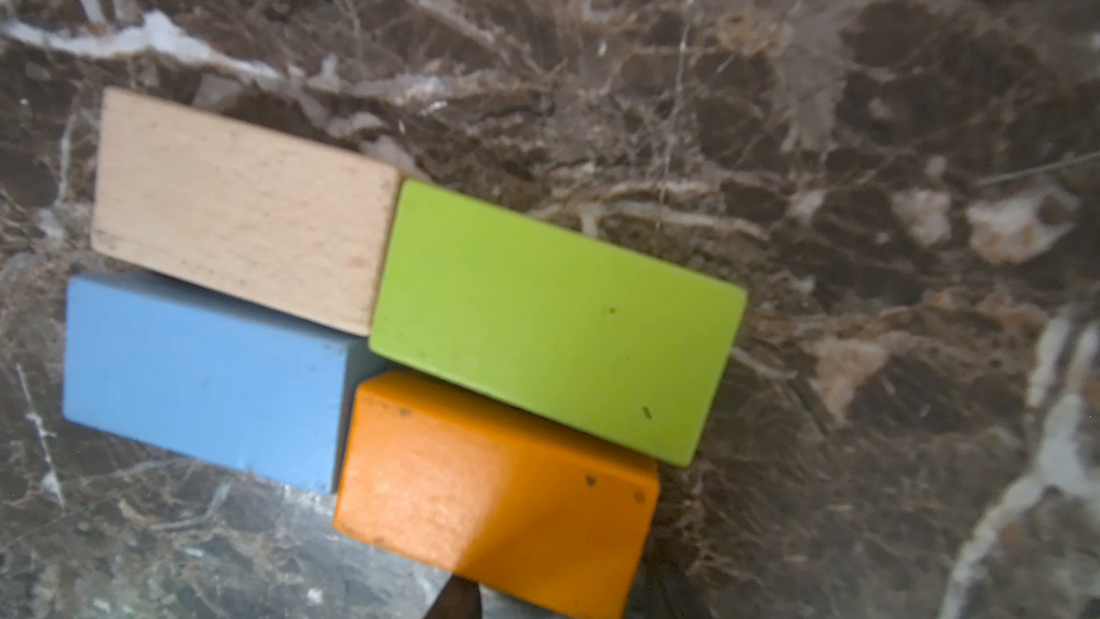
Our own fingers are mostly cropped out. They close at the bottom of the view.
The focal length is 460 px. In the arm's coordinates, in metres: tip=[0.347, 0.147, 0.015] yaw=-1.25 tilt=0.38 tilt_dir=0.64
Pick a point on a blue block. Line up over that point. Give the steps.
Blue block: at (205, 373)
Where the gripper would land: (567, 590)
Error right in the picture ≈ -0.069 m
Error up in the picture ≈ 0.042 m
Picture right, in the arm's axes = (cos(yaw), sin(yaw)) = (cos(-1.25), sin(-1.25)) = (0.315, -0.949)
Picture up, in the arm's axes = (-sin(yaw), cos(yaw)) = (0.949, 0.315)
Move = error right × picture right + error up × picture up = -0.069 × (0.315, -0.949) + 0.042 × (0.949, 0.315) = (0.018, 0.079) m
Goal = tip + move = (0.347, 0.147) + (0.018, 0.079) = (0.365, 0.226) m
Distance to move = √(0.018² + 0.079²) = 0.081 m
Lined up already (within 0.02 m)? 0.081 ≥ 0.02, so no
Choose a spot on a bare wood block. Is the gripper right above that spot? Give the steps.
Bare wood block: at (241, 208)
Where the gripper would land: (567, 590)
Error right in the picture ≈ -0.059 m
Error up in the picture ≈ 0.071 m
Picture right, in the arm's axes = (cos(yaw), sin(yaw)) = (cos(-1.25), sin(-1.25)) = (0.315, -0.949)
Picture up, in the arm's axes = (-sin(yaw), cos(yaw)) = (0.949, 0.315)
Move = error right × picture right + error up × picture up = -0.059 × (0.315, -0.949) + 0.071 × (0.949, 0.315) = (0.049, 0.078) m
Goal = tip + move = (0.347, 0.147) + (0.049, 0.078) = (0.396, 0.225) m
Distance to move = √(0.049² + 0.078²) = 0.092 m
Lined up (within 0.02 m)? 0.092 ≥ 0.02, so no
